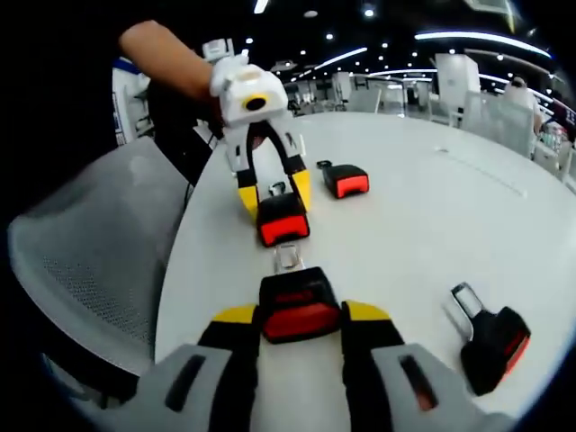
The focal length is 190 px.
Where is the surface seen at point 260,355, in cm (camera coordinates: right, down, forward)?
(-2.3, 9.0, 10.4)

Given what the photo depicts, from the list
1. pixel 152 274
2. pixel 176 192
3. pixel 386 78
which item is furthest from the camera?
pixel 386 78

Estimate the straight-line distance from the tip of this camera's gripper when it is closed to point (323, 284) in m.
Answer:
0.03

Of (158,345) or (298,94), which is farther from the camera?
(298,94)

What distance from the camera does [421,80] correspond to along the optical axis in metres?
3.38

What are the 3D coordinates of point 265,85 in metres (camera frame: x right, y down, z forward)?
(-0.027, -0.127, 0.145)

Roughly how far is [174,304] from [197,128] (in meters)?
1.17

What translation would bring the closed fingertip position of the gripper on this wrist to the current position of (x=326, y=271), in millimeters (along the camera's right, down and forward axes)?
(23, -20, 29)

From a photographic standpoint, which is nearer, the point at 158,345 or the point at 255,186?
the point at 158,345

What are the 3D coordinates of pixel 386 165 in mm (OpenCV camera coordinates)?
(172, -104, 316)

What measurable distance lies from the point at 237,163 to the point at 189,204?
0.628 ft

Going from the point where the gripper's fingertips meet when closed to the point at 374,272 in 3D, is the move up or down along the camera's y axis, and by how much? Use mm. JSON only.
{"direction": "up", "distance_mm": 20}

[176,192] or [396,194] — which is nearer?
[396,194]

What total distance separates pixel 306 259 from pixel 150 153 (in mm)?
411

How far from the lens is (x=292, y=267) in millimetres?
159

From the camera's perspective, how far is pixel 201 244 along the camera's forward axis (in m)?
0.22

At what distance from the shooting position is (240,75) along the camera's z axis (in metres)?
0.14

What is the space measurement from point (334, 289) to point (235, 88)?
0.20 m

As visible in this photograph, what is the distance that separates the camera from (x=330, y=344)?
0.339ft

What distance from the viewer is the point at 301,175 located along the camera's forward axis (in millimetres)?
220

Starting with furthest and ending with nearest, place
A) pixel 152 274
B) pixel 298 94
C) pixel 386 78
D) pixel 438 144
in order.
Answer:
pixel 298 94 > pixel 386 78 > pixel 438 144 > pixel 152 274

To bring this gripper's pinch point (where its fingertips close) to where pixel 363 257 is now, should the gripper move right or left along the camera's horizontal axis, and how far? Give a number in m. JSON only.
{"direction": "right", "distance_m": 0.056}

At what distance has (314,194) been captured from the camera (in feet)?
0.87

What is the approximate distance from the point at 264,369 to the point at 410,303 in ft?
0.37

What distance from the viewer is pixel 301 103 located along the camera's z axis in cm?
524.9

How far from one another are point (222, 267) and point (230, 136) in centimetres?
14.9

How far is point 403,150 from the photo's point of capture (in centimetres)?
37.5
